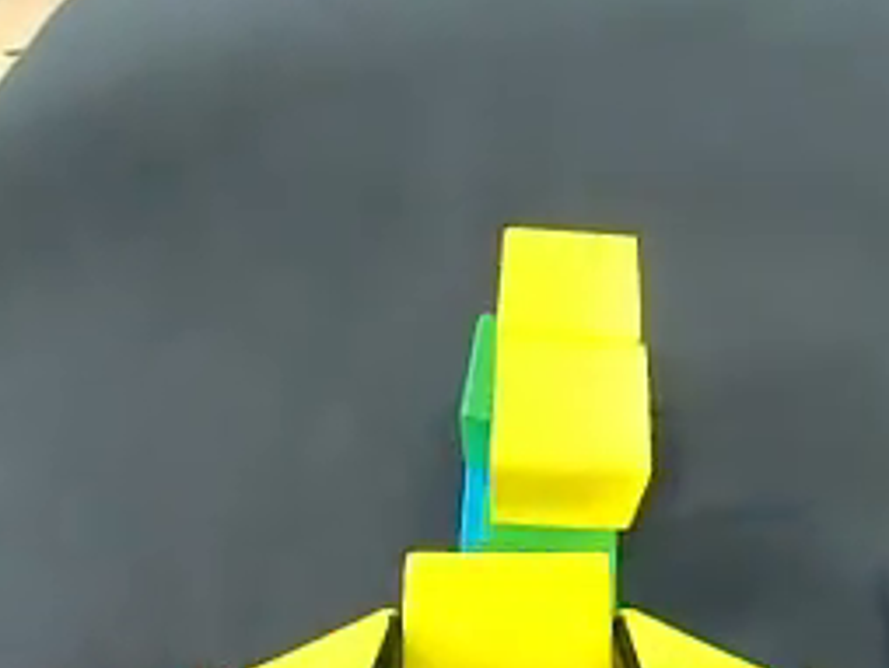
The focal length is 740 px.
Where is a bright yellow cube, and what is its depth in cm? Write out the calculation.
Position in the image: (568, 281)
Edge pixels: (502, 280), (638, 288)
Size in the image = sqrt((638 - 502)^2 + (288 - 280)^2) = 136 px
Actual size ≈ 2.9 cm
Depth = focal length * actual size / size in the image = 740 * 2.9 / 136 = 15.8 cm
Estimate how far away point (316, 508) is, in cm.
21.9
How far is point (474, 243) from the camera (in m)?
0.281
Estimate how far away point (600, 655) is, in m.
0.105
